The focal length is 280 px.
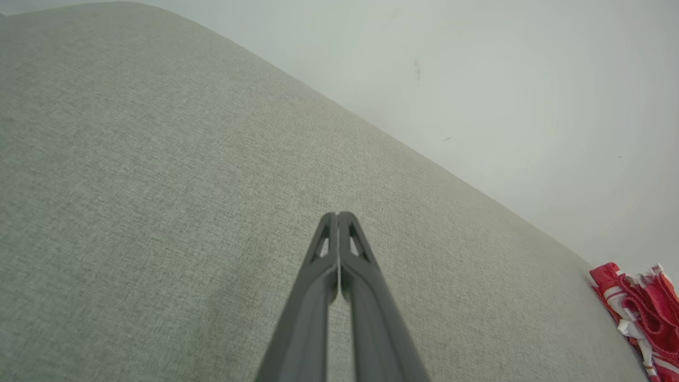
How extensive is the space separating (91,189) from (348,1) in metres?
0.525

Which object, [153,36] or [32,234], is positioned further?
[153,36]

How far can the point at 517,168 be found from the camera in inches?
27.38

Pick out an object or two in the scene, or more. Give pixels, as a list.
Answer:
- garment [647,321]

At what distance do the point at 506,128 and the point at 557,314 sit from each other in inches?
17.64

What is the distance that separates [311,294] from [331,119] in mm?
297

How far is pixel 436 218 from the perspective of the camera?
29.9 cm

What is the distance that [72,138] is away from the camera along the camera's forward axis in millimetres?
154

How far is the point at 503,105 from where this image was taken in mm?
598

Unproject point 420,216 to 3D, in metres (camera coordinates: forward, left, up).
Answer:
(0.286, -0.082, -0.026)

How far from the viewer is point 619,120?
60.0cm

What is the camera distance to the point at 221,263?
15.4 cm

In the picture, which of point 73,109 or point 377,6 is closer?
point 73,109

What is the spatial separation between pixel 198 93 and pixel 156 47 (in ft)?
0.285

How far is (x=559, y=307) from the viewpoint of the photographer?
1.062 ft

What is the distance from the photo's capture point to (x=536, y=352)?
0.250 m

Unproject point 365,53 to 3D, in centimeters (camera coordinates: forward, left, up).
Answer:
(54.9, -5.2, 28.2)

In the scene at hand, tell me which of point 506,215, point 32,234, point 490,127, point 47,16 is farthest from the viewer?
point 490,127
